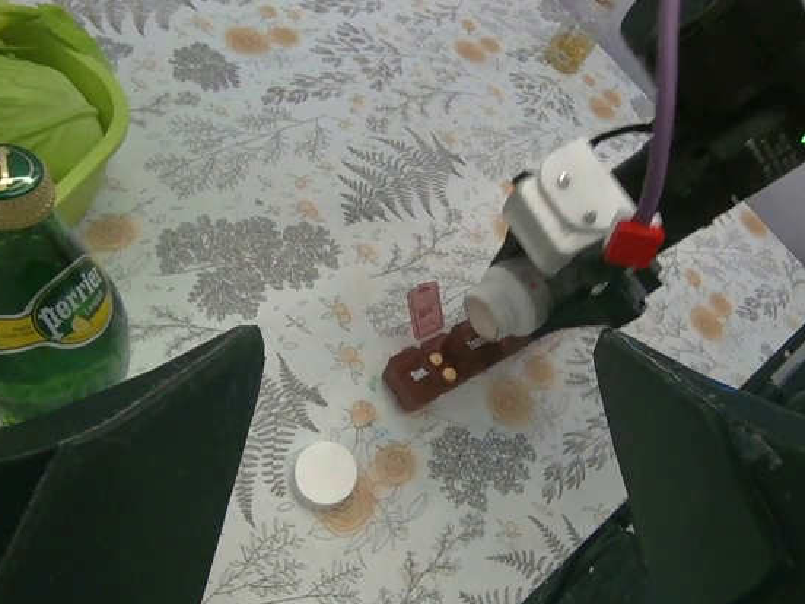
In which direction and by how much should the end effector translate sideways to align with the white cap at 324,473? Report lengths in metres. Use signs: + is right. -0.07
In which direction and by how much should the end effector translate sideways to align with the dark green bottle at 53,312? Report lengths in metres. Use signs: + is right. -0.15
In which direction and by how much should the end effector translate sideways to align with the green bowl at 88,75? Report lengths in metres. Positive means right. -0.22
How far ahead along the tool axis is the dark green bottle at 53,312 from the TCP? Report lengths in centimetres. 5
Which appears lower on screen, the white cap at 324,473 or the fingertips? the white cap at 324,473
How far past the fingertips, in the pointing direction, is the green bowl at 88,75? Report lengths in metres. 0.24
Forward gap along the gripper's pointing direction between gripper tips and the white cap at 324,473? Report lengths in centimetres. 5
